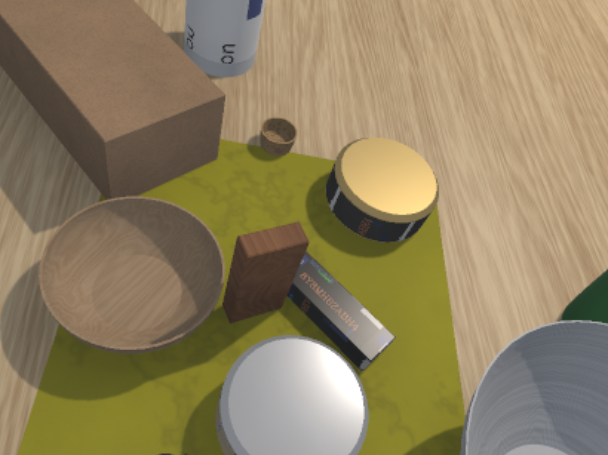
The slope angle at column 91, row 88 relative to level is 0 deg.
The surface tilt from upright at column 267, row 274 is 0 deg.
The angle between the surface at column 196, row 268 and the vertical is 50 deg.
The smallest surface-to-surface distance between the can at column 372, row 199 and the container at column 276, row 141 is 3.9 centimetres.
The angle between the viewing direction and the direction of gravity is 38 deg.
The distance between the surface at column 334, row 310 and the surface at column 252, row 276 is 7.3 centimetres.
